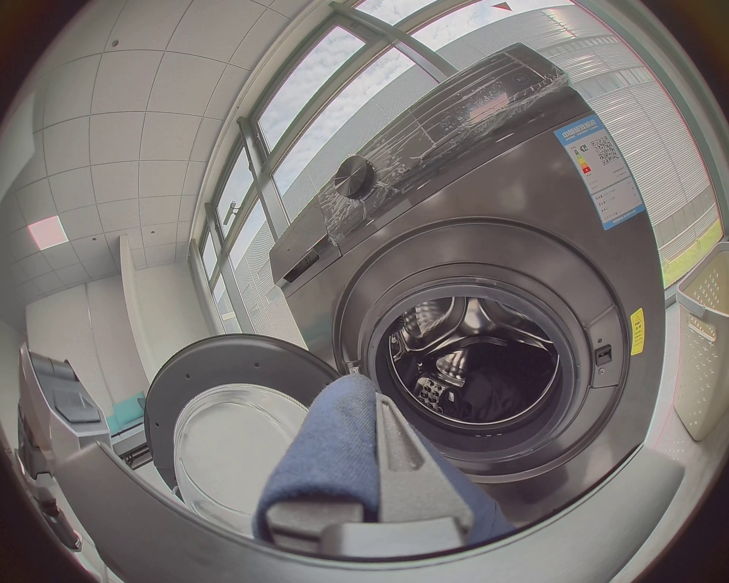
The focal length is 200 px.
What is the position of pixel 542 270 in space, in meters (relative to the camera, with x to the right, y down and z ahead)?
(0.184, -0.021, 0.164)

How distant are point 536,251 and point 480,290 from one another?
0.243 feet

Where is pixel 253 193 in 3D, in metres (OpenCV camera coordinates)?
(-1.122, -0.971, 1.675)

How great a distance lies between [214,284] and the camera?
287.5cm

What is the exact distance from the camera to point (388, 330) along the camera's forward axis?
30.6cm

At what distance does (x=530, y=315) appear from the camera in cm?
17.6

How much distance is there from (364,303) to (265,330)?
229.2 cm

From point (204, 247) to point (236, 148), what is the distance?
199.0 centimetres

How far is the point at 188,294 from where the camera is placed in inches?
116.66

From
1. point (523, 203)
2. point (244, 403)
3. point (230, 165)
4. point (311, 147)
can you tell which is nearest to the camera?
point (523, 203)

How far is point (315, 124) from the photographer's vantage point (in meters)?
1.189

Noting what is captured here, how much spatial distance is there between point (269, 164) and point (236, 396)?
1.865 m

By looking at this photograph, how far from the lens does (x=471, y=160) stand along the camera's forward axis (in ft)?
0.551

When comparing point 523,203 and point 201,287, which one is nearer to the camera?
point 523,203

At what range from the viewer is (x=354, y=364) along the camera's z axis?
360 mm

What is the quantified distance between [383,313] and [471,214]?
17.6cm

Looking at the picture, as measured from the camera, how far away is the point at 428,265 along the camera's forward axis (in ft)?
0.781

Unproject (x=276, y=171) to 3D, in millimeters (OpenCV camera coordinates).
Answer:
(-810, -1081, 1527)

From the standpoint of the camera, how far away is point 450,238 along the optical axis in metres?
0.211

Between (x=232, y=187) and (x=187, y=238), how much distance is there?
1763 millimetres

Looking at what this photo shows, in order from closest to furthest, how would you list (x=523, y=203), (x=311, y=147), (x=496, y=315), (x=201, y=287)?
(x=523, y=203), (x=496, y=315), (x=311, y=147), (x=201, y=287)

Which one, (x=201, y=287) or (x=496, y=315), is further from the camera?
(x=201, y=287)

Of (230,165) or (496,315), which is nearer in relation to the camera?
(496,315)
